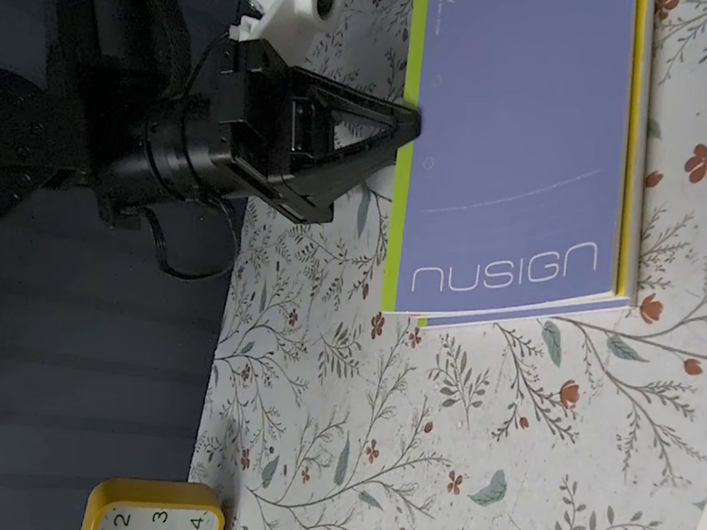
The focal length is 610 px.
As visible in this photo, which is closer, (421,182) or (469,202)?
(469,202)

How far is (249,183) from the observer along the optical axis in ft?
1.231

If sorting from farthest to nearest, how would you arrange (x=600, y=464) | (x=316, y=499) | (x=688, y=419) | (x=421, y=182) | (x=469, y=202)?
1. (x=316, y=499)
2. (x=421, y=182)
3. (x=469, y=202)
4. (x=600, y=464)
5. (x=688, y=419)

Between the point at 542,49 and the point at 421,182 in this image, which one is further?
the point at 421,182

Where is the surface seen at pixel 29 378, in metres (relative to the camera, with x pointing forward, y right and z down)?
(0.630, -0.286, 0.103)

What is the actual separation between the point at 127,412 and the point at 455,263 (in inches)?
17.73

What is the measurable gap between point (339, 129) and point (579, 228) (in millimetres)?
182

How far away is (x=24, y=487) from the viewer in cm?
63.1

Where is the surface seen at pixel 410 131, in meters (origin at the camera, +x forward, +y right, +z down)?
(0.363, 0.036, -0.070)

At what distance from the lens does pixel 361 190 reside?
481mm

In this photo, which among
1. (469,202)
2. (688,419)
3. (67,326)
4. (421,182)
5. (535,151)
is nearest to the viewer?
(688,419)

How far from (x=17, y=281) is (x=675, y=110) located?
0.572 m

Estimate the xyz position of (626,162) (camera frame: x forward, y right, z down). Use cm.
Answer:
(25.9, 12.1, -4.4)

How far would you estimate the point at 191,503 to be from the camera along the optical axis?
52.5 centimetres

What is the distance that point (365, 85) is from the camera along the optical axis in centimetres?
51.2

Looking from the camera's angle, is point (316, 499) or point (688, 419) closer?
point (688, 419)

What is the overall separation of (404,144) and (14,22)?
0.412 meters

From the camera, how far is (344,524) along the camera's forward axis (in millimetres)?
397

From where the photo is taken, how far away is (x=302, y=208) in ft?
1.305

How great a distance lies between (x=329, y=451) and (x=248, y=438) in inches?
5.50

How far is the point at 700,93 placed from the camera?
24.9 centimetres

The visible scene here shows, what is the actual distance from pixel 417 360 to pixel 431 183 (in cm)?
10.1

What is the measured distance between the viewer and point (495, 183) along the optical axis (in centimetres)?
32.6
